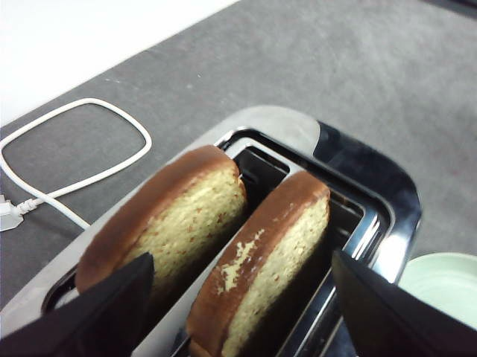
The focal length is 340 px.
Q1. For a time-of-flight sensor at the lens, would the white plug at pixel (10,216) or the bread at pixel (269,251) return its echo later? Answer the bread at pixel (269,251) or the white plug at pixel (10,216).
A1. the white plug

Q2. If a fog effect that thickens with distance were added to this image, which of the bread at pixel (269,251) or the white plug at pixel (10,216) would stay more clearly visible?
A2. the bread

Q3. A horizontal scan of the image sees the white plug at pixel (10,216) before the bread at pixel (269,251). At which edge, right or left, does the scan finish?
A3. right

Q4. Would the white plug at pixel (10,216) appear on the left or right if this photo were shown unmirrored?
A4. left

